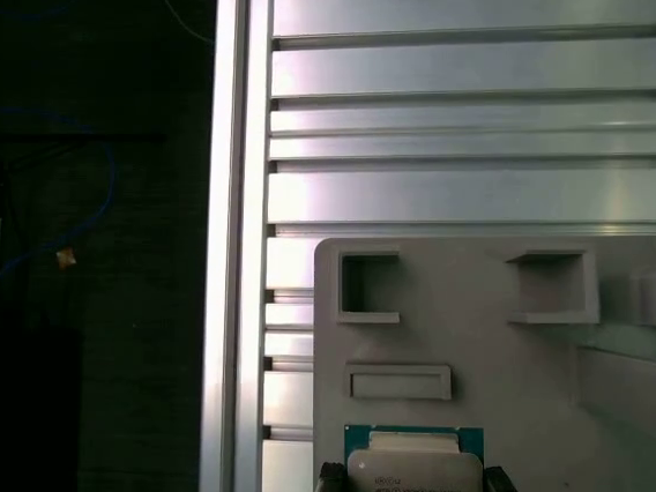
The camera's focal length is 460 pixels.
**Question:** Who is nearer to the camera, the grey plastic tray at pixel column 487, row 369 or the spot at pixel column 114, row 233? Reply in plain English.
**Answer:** Should be the grey plastic tray at pixel column 487, row 369.

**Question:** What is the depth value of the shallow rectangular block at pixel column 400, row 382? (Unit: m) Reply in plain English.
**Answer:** About 0.242 meters from the camera.

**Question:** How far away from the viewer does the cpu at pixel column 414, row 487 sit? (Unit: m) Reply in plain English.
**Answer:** The depth is 0.118 meters.

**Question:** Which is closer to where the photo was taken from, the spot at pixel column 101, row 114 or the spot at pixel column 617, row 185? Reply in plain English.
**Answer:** Going with the spot at pixel column 617, row 185.

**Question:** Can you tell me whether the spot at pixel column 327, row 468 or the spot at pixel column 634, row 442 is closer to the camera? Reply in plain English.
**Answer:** Closer: the spot at pixel column 327, row 468

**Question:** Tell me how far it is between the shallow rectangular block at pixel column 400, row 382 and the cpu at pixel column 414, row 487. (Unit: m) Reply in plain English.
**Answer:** Looks like 0.125 meters.

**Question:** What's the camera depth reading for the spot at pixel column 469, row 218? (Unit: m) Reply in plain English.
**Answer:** Looks like 0.264 meters.

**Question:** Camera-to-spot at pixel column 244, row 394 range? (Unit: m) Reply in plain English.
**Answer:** Looks like 0.266 meters.

